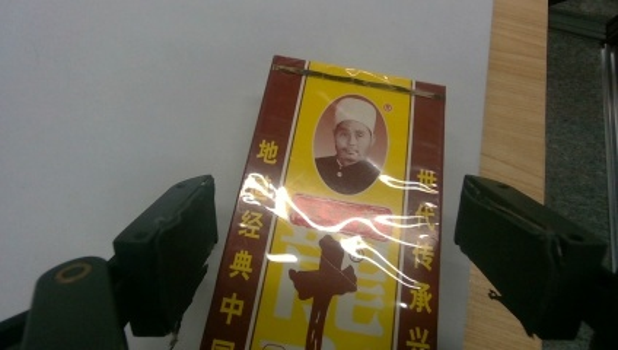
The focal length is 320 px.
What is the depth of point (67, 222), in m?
0.108
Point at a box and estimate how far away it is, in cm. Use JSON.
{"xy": [328, 276], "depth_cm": 8.5}
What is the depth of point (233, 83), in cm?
12.8
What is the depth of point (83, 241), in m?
0.106
